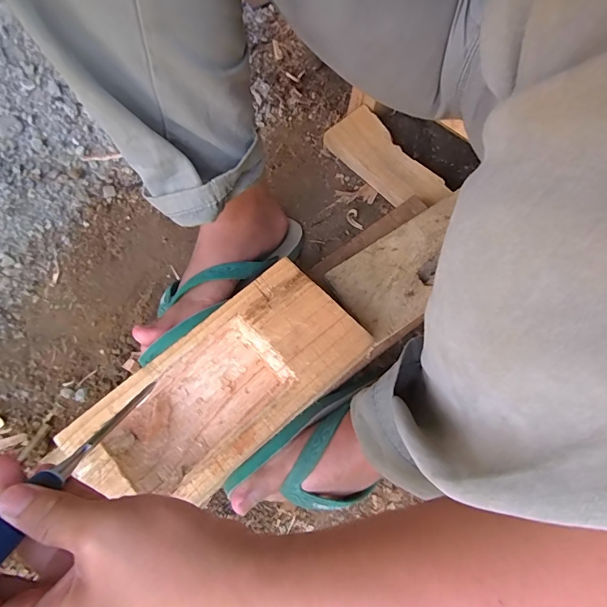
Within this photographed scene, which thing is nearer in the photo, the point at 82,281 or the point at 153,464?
the point at 153,464

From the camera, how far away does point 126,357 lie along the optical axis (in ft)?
1.475

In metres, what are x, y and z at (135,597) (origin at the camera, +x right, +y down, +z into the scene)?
(-0.070, 0.121, 0.167)

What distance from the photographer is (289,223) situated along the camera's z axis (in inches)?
20.14

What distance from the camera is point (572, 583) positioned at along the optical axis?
15.1 centimetres

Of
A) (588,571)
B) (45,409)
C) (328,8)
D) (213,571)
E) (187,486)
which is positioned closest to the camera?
(588,571)

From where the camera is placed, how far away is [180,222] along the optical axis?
0.364 metres

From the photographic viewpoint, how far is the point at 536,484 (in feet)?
0.323

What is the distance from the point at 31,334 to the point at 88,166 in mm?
228

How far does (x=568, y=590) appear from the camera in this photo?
0.150 meters

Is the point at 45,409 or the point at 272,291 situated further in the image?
the point at 45,409

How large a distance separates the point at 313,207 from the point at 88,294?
0.300m

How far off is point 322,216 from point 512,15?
0.440 metres

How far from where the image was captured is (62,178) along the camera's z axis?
20.39 inches

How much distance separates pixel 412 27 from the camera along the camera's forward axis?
0.992 ft

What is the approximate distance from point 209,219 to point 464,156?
40.9 centimetres

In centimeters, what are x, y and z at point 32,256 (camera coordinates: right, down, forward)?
(-31.9, -5.6, 47.6)

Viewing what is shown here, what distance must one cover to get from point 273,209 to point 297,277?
0.129 metres

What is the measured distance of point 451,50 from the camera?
0.326m

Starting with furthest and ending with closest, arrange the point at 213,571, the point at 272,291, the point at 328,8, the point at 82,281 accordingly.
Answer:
the point at 82,281, the point at 272,291, the point at 328,8, the point at 213,571

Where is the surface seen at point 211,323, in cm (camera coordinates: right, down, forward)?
(-8.4, 1.8, 36.9)

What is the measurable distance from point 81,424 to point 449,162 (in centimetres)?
55.4

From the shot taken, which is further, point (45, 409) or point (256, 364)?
point (45, 409)
